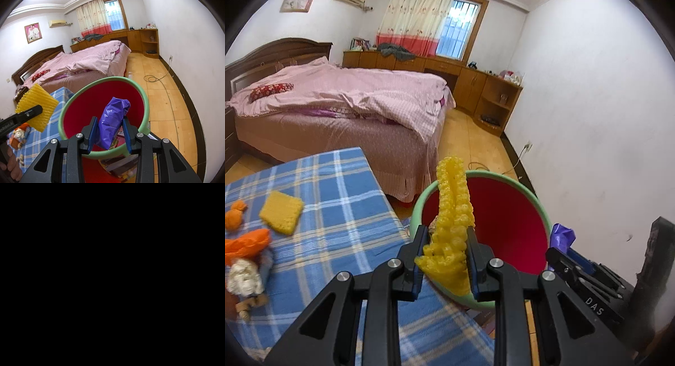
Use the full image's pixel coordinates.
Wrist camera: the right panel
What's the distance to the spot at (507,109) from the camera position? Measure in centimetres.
219.2 centimetres

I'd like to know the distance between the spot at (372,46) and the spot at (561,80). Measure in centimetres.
325.7 centimetres

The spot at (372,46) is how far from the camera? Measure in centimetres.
227.2 centimetres

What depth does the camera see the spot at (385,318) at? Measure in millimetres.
42 millimetres

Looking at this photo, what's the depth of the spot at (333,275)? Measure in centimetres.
14.6 centimetres

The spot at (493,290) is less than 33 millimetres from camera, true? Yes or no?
no

